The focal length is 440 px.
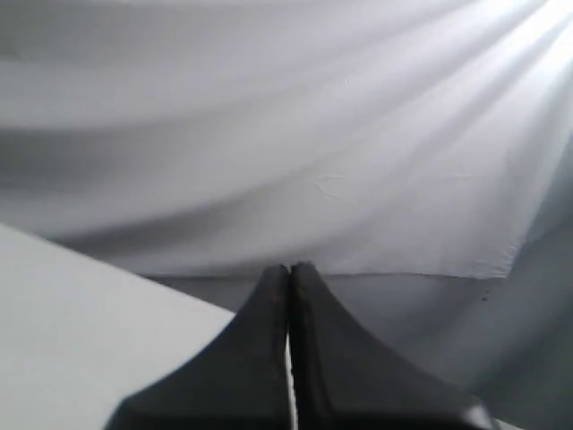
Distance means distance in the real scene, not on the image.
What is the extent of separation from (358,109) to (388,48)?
125 millimetres

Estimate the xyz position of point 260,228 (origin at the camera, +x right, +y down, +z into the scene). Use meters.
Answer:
(-0.052, 0.073, 0.955)

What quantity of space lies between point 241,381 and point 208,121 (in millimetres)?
819

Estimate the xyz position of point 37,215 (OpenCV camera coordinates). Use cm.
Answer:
(-47.6, 3.9, 85.6)

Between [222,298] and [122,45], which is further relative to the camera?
[222,298]

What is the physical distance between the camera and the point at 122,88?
0.806 metres

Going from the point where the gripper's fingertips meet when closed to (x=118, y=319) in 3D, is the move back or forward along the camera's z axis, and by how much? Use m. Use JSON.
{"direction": "forward", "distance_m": 0.452}

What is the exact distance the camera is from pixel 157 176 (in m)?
0.874

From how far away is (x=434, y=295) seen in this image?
1.075 meters

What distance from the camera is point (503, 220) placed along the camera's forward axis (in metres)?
1.023

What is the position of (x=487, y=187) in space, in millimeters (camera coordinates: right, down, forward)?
(451, -16, 990)

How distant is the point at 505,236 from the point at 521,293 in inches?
6.37

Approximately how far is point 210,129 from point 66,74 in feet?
0.870

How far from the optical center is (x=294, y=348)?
10.4 cm

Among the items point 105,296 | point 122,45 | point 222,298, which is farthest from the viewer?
point 222,298

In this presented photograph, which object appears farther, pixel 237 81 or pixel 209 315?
pixel 237 81

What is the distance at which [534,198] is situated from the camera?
1.016 m

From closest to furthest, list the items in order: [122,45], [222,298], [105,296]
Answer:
1. [105,296]
2. [122,45]
3. [222,298]

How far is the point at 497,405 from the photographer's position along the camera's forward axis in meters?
1.143

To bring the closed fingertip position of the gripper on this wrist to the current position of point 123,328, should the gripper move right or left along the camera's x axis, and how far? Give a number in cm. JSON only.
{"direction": "left", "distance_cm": 20.6}

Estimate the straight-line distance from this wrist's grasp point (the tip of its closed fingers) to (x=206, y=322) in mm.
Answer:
582

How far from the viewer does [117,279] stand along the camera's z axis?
665mm

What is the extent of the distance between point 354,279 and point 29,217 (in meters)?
0.698

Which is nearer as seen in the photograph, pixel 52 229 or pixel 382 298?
pixel 52 229

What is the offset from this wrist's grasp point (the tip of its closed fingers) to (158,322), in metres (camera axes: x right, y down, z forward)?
(-0.176, 0.143, 0.487)

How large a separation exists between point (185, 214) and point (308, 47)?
411mm

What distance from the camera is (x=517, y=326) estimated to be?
1099mm
